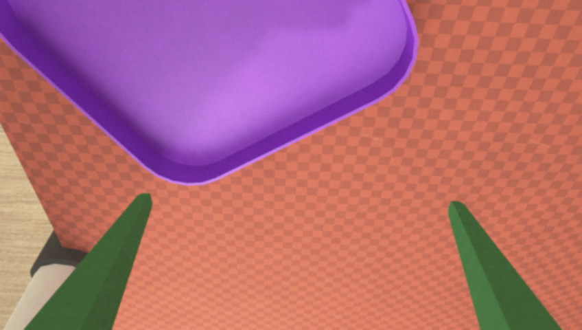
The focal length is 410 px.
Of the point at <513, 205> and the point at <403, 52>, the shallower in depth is the point at <403, 52>.
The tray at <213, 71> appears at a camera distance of 34.3 centimetres.
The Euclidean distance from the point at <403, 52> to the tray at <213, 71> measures 15.4 centimetres.
